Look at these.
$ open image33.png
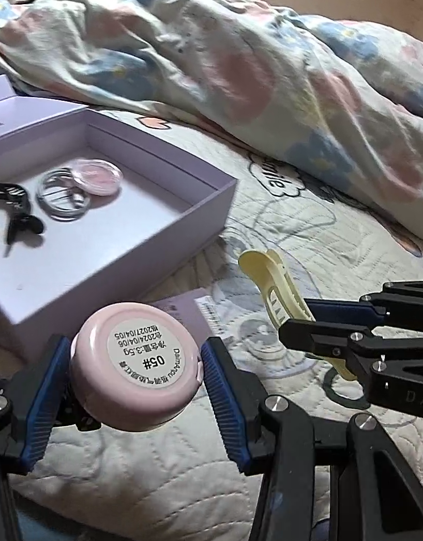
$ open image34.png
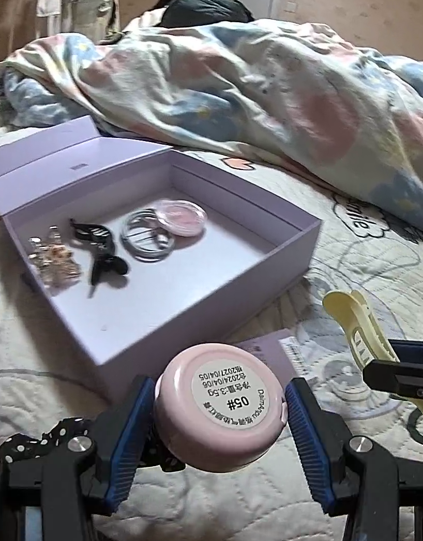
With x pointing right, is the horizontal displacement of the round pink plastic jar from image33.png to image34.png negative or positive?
Positive.
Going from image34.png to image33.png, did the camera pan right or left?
Right.
